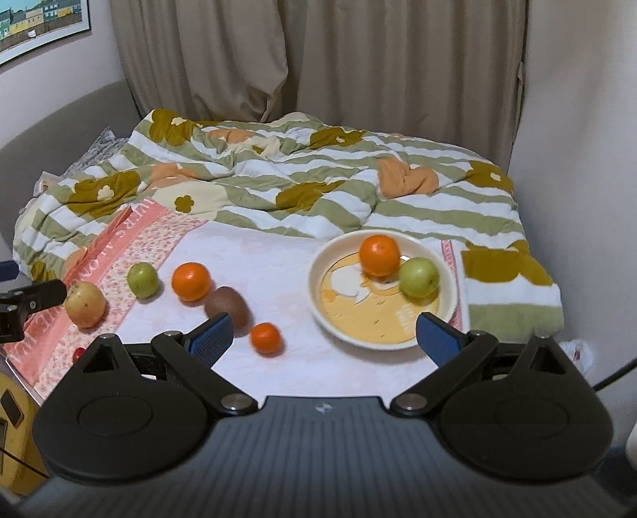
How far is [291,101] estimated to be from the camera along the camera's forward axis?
1.381 m

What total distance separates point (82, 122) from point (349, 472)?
1.745 meters

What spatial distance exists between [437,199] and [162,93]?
156.9cm

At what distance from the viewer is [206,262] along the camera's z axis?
0.451 meters

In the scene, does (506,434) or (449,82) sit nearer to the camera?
(506,434)

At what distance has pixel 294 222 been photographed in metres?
0.761

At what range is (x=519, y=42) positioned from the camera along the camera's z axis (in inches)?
32.69

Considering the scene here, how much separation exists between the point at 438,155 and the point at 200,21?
1.298 m

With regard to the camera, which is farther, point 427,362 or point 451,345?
point 427,362

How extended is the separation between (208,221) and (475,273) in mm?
558

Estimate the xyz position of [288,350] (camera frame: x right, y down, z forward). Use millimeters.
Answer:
(-40, 125, 339)

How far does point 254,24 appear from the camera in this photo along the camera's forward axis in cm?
104.5

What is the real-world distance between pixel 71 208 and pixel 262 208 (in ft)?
2.517

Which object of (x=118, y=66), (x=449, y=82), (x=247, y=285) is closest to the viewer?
(x=247, y=285)

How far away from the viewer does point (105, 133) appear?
1216 millimetres

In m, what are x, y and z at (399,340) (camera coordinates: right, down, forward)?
(0.093, 0.113, 0.336)

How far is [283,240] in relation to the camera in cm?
49.9

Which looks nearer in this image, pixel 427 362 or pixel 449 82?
pixel 427 362

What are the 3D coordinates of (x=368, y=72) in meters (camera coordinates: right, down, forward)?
(0.216, -0.815, 1.219)

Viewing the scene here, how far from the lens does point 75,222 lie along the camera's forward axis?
808 millimetres

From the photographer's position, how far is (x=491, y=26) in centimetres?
86.8

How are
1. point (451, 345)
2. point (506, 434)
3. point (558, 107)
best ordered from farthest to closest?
point (558, 107) → point (451, 345) → point (506, 434)

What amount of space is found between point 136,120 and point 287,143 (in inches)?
43.49
